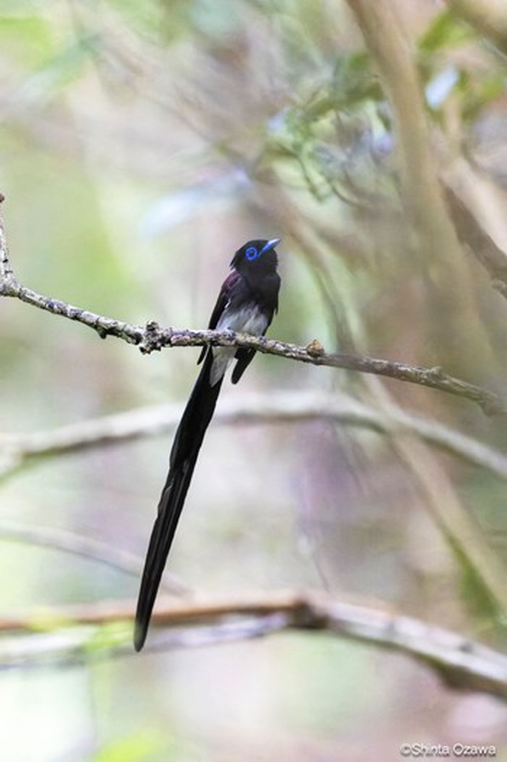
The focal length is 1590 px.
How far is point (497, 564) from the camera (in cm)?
147.9
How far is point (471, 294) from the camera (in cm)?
109.4
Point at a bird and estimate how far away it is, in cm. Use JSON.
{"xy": [235, 316], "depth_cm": 143.3}
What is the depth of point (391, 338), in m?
1.524
